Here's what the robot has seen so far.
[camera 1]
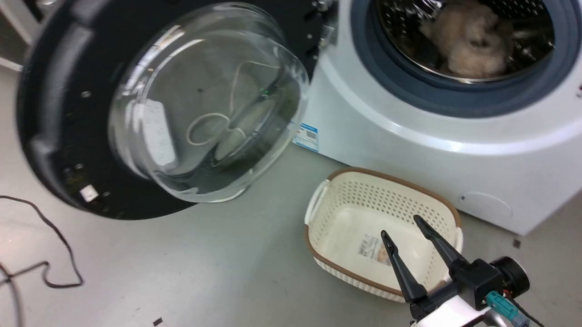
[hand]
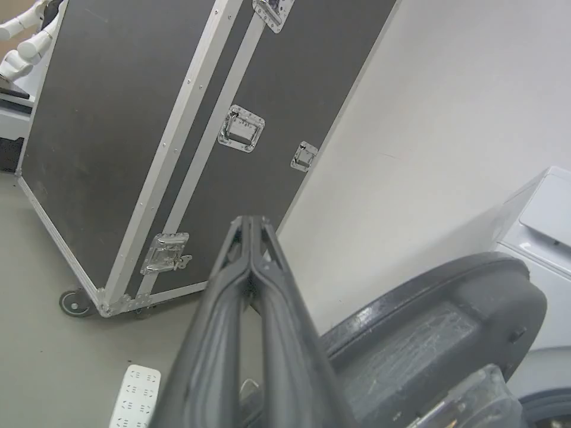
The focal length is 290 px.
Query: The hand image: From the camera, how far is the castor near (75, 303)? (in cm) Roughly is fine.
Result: 88
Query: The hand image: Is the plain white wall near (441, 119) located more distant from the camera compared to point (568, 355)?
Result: Yes
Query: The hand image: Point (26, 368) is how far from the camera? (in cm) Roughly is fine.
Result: 64
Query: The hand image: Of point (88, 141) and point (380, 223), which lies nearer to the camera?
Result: point (88, 141)
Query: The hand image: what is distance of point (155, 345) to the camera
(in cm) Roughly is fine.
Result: 91
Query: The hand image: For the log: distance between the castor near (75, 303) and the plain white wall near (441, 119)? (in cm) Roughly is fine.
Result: 138
